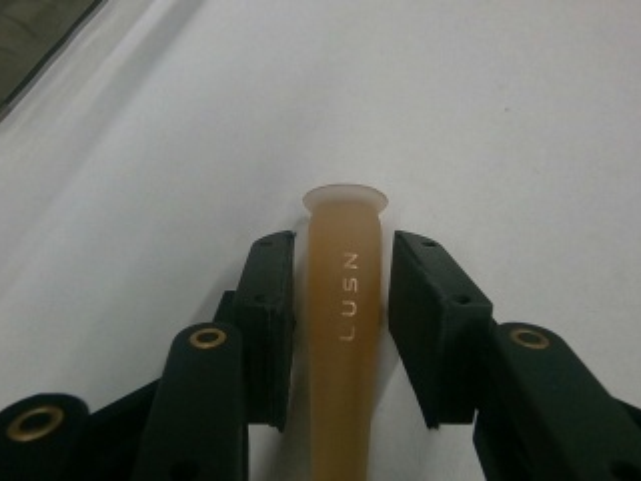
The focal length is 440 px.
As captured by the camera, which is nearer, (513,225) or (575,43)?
(513,225)

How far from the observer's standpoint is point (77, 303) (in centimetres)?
10.9

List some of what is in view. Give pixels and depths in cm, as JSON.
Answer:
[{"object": "tan rubbery handle", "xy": [341, 381], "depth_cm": 8.3}]

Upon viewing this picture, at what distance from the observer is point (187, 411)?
0.05 meters

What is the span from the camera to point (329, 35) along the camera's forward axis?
0.14 m

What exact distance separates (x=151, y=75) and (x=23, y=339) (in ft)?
0.28

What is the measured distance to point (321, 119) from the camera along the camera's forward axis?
0.13m

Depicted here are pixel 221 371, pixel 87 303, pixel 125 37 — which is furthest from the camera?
pixel 125 37

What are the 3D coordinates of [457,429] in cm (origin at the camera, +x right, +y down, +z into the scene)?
(3.2, 4.5, 10.4)

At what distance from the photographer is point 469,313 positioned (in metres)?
0.07

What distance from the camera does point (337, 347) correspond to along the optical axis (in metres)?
0.08

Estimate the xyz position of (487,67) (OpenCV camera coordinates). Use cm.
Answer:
(5.4, -5.6, 14.1)

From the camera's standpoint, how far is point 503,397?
62 mm

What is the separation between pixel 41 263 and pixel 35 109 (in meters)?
0.05

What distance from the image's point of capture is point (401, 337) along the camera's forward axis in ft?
0.29

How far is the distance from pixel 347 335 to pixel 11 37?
0.399 feet

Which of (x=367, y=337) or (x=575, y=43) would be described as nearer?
(x=367, y=337)
